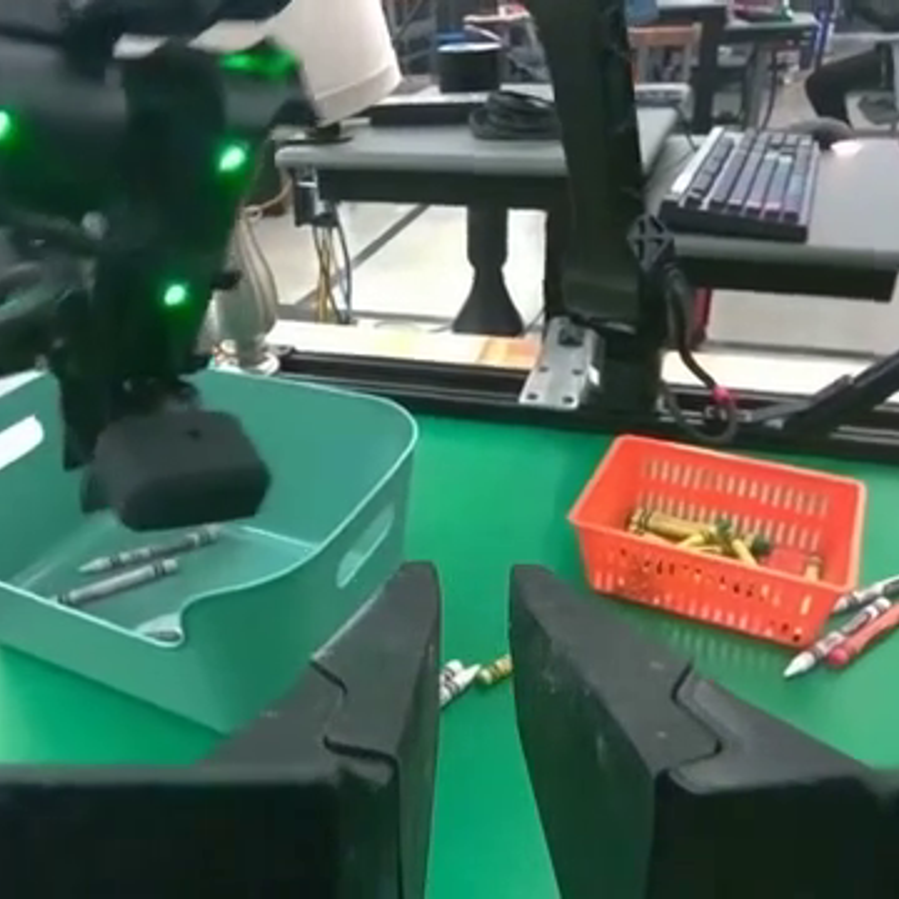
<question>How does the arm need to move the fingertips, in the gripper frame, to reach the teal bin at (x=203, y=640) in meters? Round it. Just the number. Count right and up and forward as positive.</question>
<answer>[-0.10, -0.15, +0.22]</answer>
